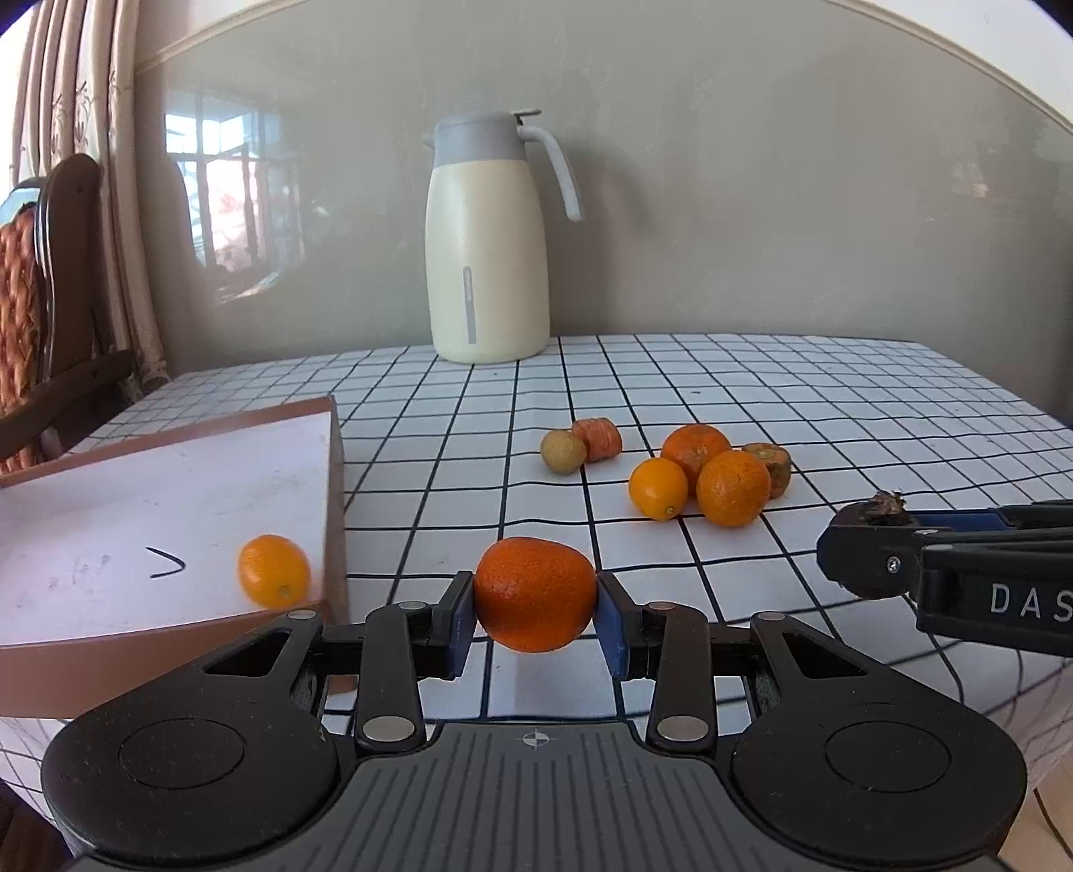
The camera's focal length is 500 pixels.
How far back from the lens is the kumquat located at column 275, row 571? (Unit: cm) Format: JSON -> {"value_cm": 19}
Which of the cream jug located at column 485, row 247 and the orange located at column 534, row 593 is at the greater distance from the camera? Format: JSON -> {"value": "cream jug"}
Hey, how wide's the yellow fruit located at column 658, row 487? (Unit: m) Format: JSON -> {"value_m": 0.03}
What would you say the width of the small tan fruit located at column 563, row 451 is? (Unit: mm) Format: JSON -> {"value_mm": 28}
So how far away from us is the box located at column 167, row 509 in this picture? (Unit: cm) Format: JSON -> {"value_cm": 28}
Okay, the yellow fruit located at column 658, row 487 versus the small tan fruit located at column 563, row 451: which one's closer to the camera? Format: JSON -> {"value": "yellow fruit"}
